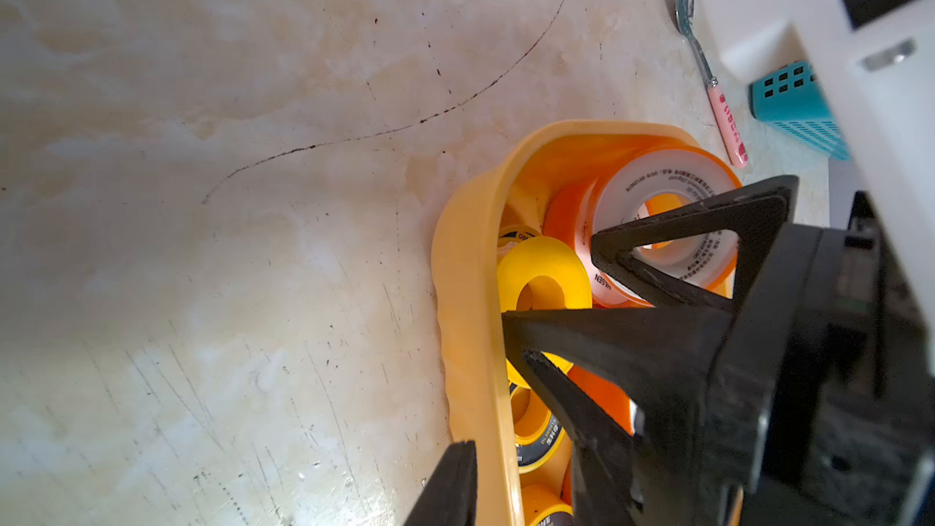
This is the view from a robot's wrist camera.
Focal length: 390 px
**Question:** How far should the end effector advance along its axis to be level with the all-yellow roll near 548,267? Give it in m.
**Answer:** 0.077 m

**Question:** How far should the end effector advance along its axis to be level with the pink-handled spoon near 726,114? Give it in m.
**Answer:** 0.294 m

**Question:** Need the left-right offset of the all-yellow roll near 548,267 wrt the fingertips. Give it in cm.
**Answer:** right 1.4 cm

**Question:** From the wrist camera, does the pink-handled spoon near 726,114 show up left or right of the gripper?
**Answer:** right

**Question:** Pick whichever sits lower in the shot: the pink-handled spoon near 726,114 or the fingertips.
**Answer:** the fingertips

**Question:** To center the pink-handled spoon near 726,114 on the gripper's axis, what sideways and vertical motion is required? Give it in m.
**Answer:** right 0.187 m; up 0.030 m

